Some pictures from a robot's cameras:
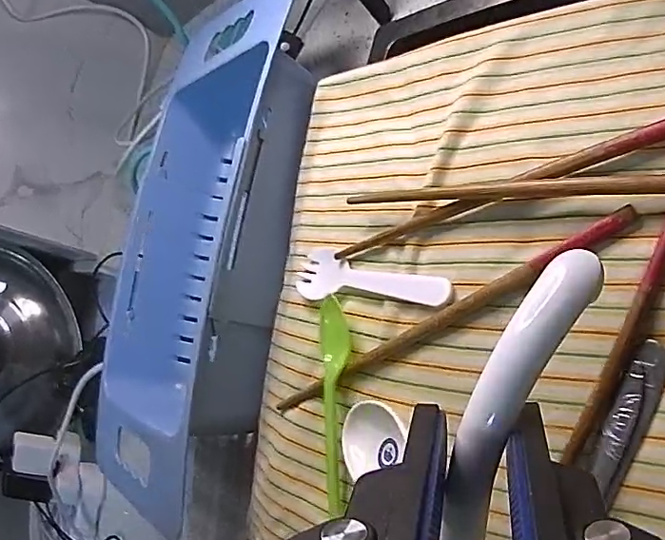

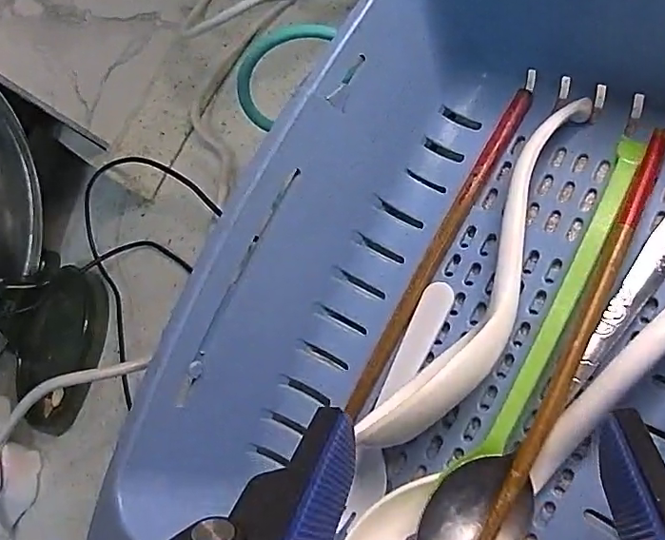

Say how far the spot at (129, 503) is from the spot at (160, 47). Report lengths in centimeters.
30.3 centimetres
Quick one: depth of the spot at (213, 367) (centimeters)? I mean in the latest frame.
22.4 centimetres
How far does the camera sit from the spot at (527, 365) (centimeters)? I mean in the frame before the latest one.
10.4 centimetres
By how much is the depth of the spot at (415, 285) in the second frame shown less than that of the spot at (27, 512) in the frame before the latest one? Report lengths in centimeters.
53.7 centimetres
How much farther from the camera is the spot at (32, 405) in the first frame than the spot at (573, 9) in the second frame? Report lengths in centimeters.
51.2 centimetres
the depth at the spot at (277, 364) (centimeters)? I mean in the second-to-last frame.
33.7 centimetres
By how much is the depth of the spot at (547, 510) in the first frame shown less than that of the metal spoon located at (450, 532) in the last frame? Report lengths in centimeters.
9.0 centimetres
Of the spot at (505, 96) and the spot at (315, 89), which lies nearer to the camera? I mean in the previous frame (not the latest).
The spot at (505, 96)
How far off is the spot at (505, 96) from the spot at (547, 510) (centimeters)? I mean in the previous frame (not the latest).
21.5 centimetres
